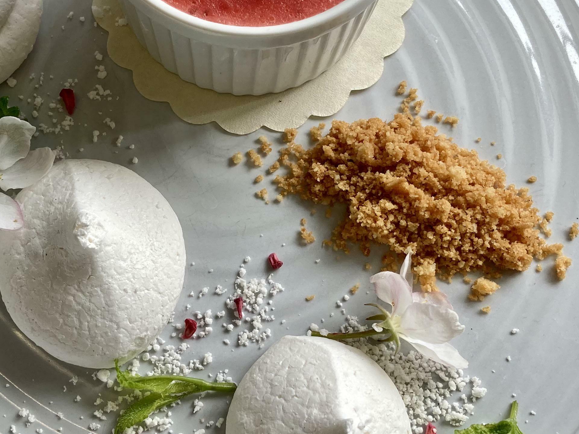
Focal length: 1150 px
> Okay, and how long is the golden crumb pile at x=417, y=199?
about 0.081 metres
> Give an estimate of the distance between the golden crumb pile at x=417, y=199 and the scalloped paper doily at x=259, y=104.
about 0.052 metres
